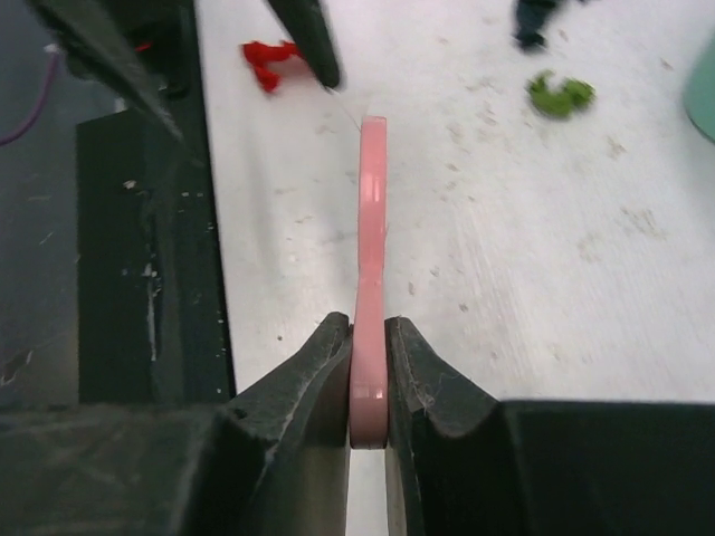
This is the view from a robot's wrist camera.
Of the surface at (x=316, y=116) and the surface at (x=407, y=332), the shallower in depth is the surface at (x=407, y=332).
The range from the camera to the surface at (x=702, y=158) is 38.2 cm.
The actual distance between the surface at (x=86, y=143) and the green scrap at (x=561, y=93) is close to 45.5 cm.
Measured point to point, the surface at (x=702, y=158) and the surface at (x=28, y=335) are 60.2 cm apart.
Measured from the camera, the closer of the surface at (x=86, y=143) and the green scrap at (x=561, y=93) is the green scrap at (x=561, y=93).
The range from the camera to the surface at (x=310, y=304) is 40.8 cm.
